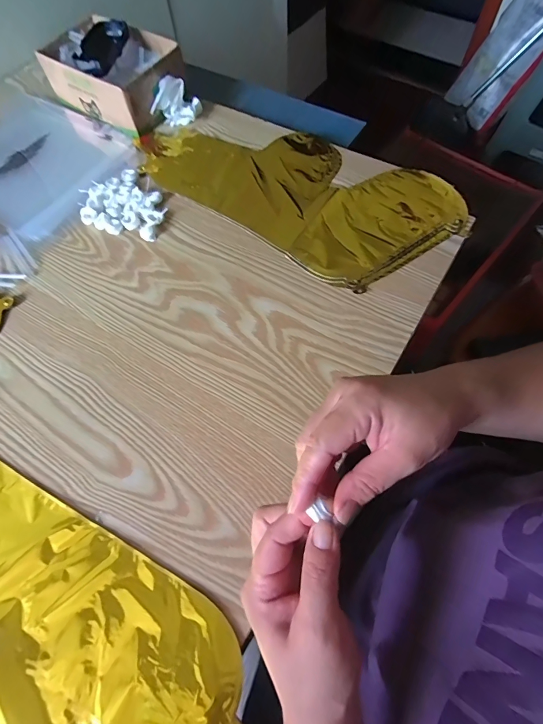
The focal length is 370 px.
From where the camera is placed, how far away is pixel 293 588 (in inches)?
8.71

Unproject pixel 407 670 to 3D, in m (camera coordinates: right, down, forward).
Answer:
(0.096, 0.218, 0.266)

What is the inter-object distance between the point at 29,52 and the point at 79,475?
3.573ft

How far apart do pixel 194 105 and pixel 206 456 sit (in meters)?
0.530

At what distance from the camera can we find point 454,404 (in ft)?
0.775

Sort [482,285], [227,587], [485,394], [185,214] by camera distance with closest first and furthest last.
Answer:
[485,394] < [227,587] < [185,214] < [482,285]

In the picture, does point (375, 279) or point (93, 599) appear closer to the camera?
point (93, 599)

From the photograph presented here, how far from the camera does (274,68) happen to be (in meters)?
1.567

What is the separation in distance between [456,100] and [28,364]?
2455 mm

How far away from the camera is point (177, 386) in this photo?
38.7cm

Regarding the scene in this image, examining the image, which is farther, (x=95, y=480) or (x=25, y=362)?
(x=25, y=362)

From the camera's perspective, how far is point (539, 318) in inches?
30.46

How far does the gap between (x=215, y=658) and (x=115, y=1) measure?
4.124ft

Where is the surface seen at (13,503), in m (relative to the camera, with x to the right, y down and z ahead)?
(-0.234, 0.129, 0.339)

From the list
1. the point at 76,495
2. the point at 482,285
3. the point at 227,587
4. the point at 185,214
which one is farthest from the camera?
the point at 482,285

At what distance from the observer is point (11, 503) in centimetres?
33.9

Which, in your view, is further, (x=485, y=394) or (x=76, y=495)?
(x=76, y=495)

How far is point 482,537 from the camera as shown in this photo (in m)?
0.259

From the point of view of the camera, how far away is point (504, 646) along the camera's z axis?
0.207 metres

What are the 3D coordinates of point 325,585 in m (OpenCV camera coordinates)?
(0.030, 0.122, 0.206)

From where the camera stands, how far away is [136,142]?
553 millimetres

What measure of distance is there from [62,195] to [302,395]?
443 millimetres

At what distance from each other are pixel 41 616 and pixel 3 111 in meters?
0.738
